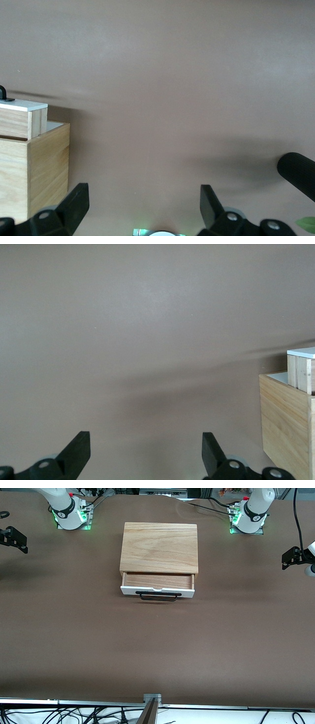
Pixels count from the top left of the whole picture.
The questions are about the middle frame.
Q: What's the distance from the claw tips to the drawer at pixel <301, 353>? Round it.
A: Distance is 41 centimeters.
